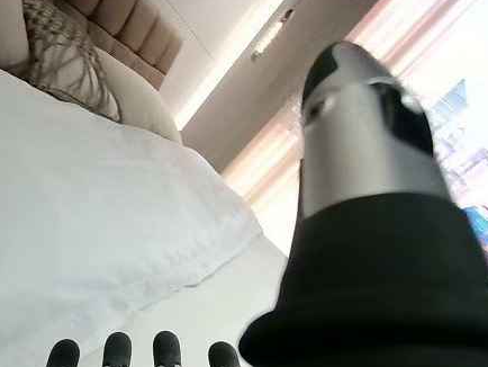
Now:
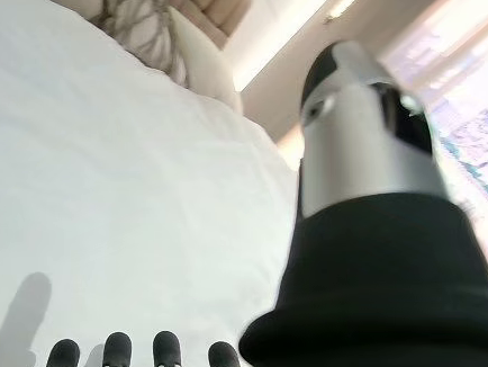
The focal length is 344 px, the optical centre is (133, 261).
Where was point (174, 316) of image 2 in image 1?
[36, 297]
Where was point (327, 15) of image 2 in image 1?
[254, 51]
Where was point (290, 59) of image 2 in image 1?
[228, 90]
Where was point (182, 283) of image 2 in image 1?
[51, 271]
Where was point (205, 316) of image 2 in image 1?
[70, 298]
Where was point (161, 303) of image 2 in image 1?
[24, 287]
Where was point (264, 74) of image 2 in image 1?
[206, 105]
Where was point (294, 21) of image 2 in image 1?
[226, 58]
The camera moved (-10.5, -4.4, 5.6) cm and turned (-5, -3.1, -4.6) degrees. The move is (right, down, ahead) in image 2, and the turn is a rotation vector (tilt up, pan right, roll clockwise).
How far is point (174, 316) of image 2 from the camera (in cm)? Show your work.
In image 1: (36, 297)
Lens distortion: small
Without the rotation = (36, 297) rotated by (5, 3.1, 4.6) degrees = (55, 260)
Shift in x = 55 - 174 = -119 px
Pixels from centre = 55 - 133 = -78 px
Depth = (focal length * move right - pixels from centre * move ahead) / shift = (344 * (-10.5) - (-78) * 5.6) / (-119) = (-3612 - (-436.8)) / (-119) = -3175.2 / (-119) = 26.7 cm
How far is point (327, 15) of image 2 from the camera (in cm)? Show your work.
In image 1: (254, 51)
Lens distortion: small
Without the rotation = (254, 51) rotated by (5, 3.1, 4.6) degrees = (303, 14)
Shift in x = 303 - 327 = -24 px
Pixels from centre = 303 - 133 = 170 px
Depth = (focal length * move right - pixels from centre * move ahead) / shift = (344 * (-10.5) - 170 * 5.6) / (-24) = (-3612 - 952) / (-24) = -4564 / (-24) = 190.2 cm
